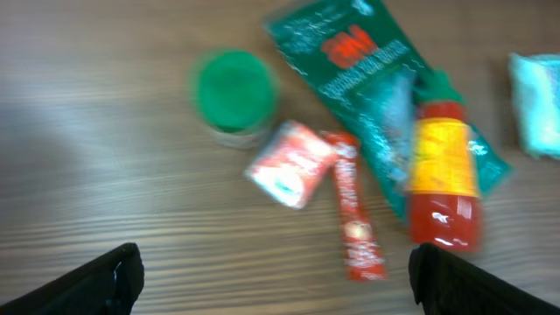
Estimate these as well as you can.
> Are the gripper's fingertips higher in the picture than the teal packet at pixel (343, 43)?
No.
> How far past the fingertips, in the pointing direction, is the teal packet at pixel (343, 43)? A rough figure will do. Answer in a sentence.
The fingertips would come level with the teal packet at pixel (343, 43) after a forward move of 27 centimetres.
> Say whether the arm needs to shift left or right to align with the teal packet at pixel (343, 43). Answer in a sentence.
To grasp the teal packet at pixel (343, 43), the jaws have to slide right.
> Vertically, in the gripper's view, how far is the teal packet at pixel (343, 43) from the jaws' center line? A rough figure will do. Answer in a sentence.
In the gripper frame, the vertical correction needed to align with the teal packet at pixel (343, 43) is 5 centimetres up.
